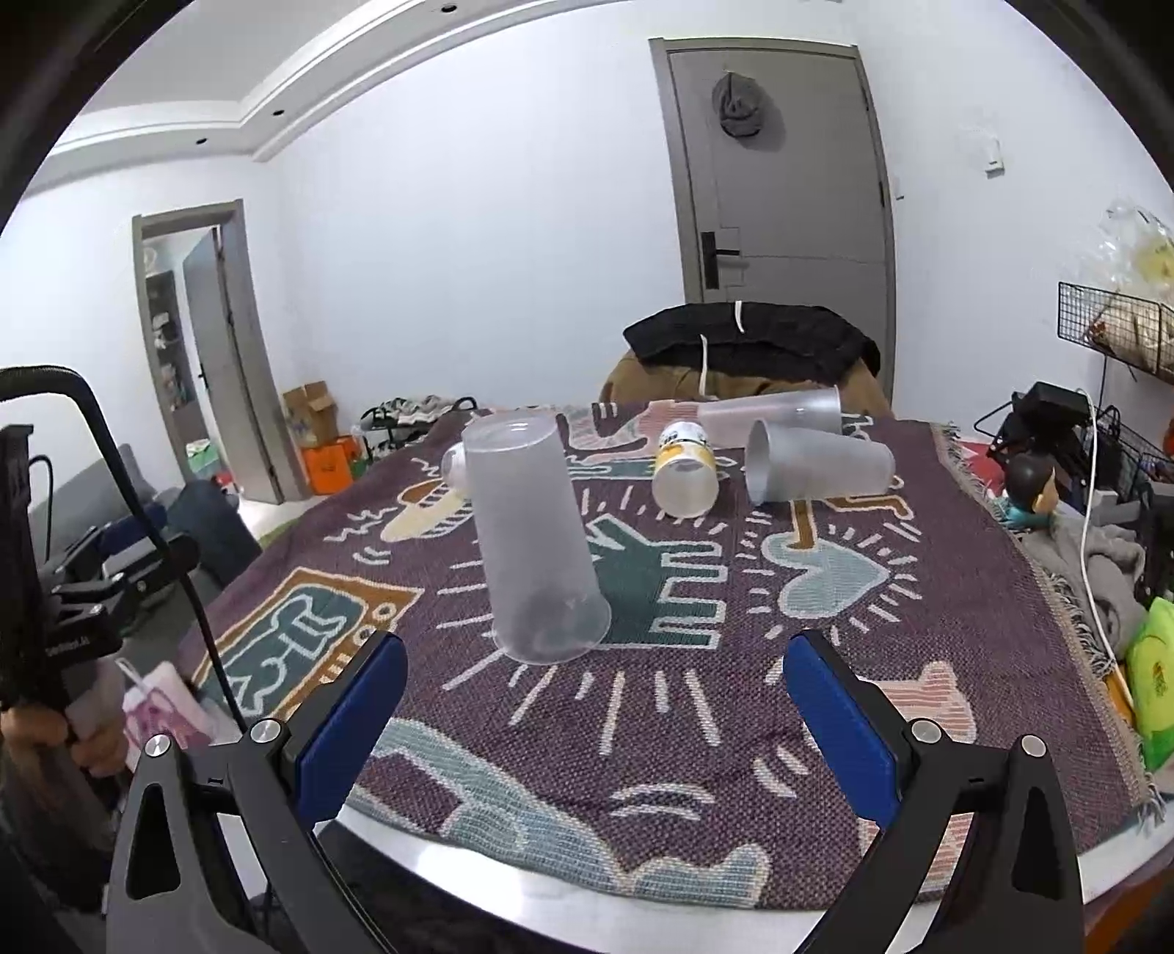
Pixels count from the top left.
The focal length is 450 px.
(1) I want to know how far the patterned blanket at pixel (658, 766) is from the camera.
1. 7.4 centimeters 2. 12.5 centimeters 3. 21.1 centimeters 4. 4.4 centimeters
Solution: 3.
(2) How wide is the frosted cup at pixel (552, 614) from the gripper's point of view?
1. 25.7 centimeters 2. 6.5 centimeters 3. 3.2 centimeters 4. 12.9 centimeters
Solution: 2.
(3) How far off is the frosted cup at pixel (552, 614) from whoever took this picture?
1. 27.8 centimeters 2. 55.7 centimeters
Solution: 1.
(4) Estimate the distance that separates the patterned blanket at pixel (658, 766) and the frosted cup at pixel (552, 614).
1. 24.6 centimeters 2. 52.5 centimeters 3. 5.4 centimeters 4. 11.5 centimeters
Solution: 4.
